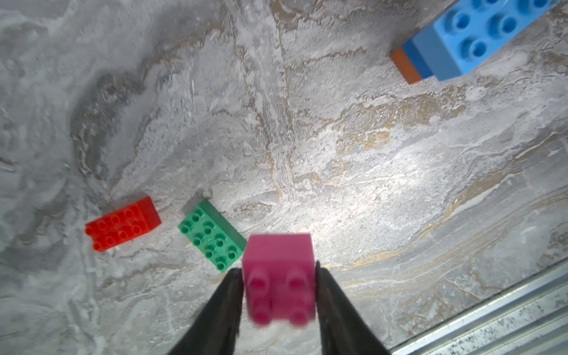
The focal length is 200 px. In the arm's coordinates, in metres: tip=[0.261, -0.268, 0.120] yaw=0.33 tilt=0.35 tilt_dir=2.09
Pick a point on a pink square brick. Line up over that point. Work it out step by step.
Pink square brick: at (279, 266)
Going straight down, the gripper lands at: (280, 280)
Offset right in the picture ~ 0.000 m
Offset up in the picture ~ 0.013 m
Picture right, in the arm's axes = (cos(yaw), sin(yaw)) = (cos(0.33), sin(0.33)) = (0.946, 0.324)
Picture up, in the arm's axes = (-sin(yaw), cos(yaw)) = (-0.324, 0.946)
Move = offset right * picture right + offset up * picture up = 0.000 * (0.946, 0.324) + 0.013 * (-0.324, 0.946) = (-0.004, 0.012) m
New position = tip + move = (0.261, -0.268) + (-0.004, 0.012) = (0.257, -0.256) m
Distance to move = sqrt((-0.004)**2 + 0.012**2) = 0.013 m
Already lined up (within 0.02 m)? 0.013 < 0.02, so yes
